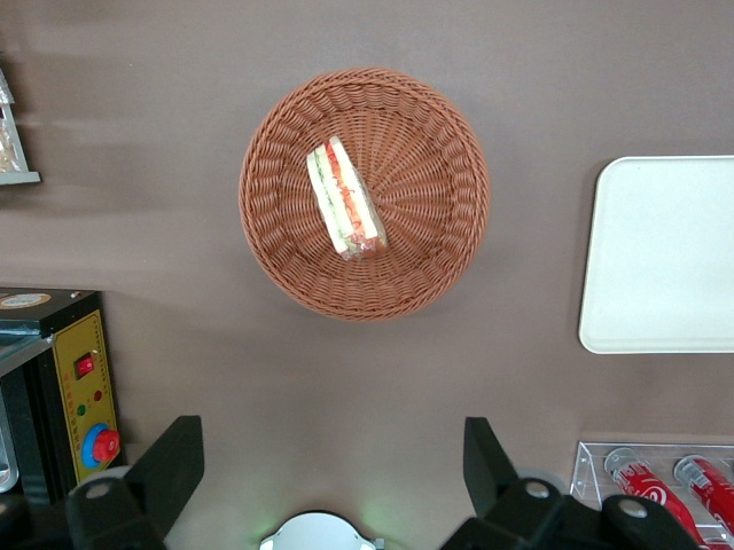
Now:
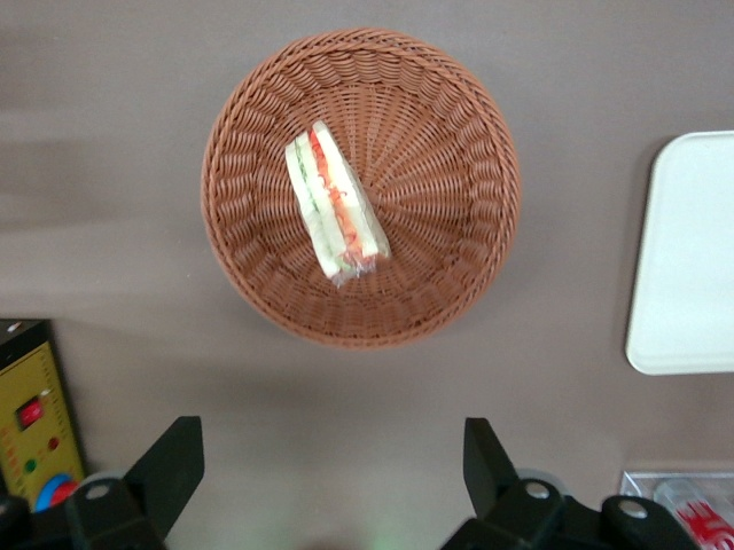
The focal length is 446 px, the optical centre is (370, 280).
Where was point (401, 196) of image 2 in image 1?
[397, 198]
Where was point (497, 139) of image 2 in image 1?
[472, 155]
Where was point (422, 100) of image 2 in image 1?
[415, 123]
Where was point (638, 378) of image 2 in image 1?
[590, 358]
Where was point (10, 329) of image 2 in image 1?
[72, 296]
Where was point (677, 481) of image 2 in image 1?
[623, 449]
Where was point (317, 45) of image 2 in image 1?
[336, 79]
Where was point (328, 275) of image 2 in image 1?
[339, 252]
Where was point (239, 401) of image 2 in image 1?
[254, 368]
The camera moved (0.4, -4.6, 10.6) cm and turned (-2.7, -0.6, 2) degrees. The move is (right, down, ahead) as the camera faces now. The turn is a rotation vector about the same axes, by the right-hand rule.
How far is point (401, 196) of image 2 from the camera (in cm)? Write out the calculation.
Same point in image 1: (397, 198)
Lens distortion: small
With the camera's turn undone = (397, 198) rotated by (2.7, 0.6, -2) degrees = (399, 175)
Shift in y = 175 - 196 = -21 px
Pixels from centre = 175 - 280 = -105 px
Depth = (focal length * move down - pixels from centre * move ahead) / shift = (446 * (-4.6) - (-105) * 10.6) / (-21) = (-2051.6 - (-1113)) / (-21) = -938.6 / (-21) = 44.7 cm
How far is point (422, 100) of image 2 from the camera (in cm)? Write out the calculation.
Same point in image 1: (415, 123)
Lens distortion: small
With the camera's turn undone = (415, 123) rotated by (2.7, 0.6, -2) degrees = (415, 97)
Shift in x = 415 - 422 = -7 px, too small to triangulate
Estimated depth: about 41.8 cm
